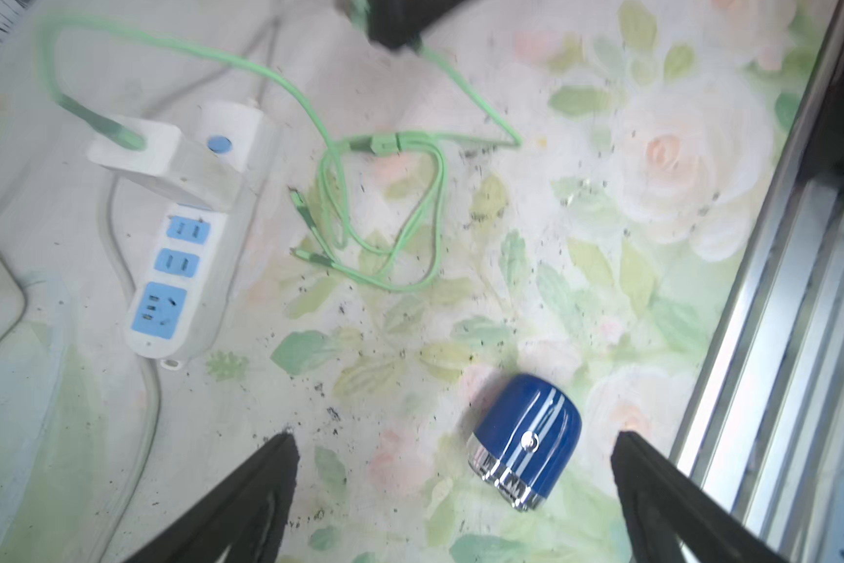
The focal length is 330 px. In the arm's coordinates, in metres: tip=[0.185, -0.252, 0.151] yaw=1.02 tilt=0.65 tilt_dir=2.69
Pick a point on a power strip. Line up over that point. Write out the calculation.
Power strip: pixel (180, 298)
Where the gripper would land: (475, 380)
Offset right in the image ≈ -0.212 m
Offset up in the image ≈ 0.057 m
Image right, in the arm's axes = (cos(yaw), sin(yaw)) = (cos(1.02), sin(1.02)) = (0.523, 0.852)
Image up, in the arm's axes = (-sin(yaw), cos(yaw)) = (-0.852, 0.523)
Move = offset right * image right + offset up * image up = -0.212 * (0.523, 0.852) + 0.057 * (-0.852, 0.523) = (-0.159, -0.151) m
Target = tip + move = (0.185, -0.252) + (-0.159, -0.151) = (0.026, -0.403) m
Distance to move = sqrt((-0.159)^2 + (-0.151)^2) = 0.219 m
Lined up before the move (within 0.02 m)? 0.219 >= 0.02, so no
